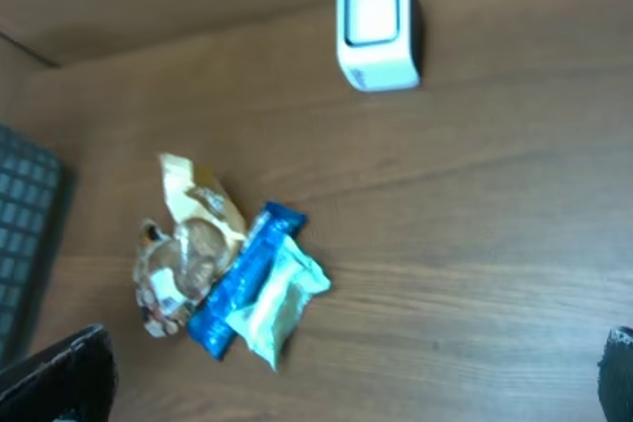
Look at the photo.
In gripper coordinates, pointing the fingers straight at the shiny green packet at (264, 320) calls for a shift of 9.6 centimeters to the left and 28.6 centimeters down.
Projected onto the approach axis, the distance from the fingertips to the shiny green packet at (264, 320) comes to 33.3 centimeters.
